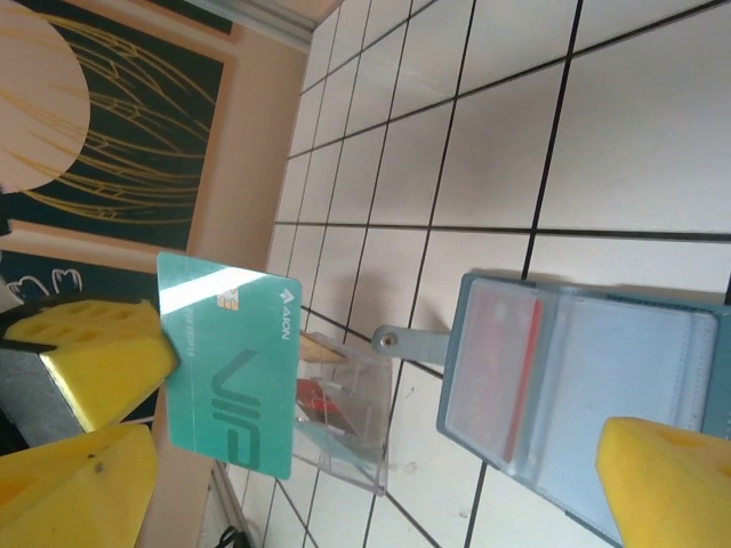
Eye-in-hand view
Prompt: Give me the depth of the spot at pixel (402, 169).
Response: 0.389 m.

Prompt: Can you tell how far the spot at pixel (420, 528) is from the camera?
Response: 0.293 m.

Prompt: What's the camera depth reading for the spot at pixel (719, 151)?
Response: 0.178 m.

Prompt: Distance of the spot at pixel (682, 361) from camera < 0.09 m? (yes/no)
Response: No.

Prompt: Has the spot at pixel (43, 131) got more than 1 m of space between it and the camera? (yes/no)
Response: No.

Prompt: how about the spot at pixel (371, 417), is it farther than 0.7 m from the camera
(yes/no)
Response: No.

